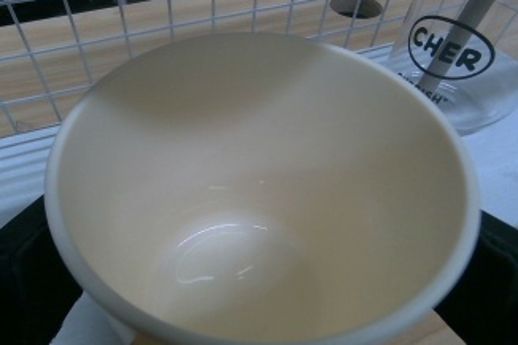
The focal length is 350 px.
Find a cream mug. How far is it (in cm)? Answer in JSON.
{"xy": [262, 204], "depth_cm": 13.1}
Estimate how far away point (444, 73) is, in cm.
16.9
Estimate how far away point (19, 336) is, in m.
0.066
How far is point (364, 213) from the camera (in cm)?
9.6
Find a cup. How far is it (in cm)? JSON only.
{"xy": [469, 48], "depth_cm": 15.7}
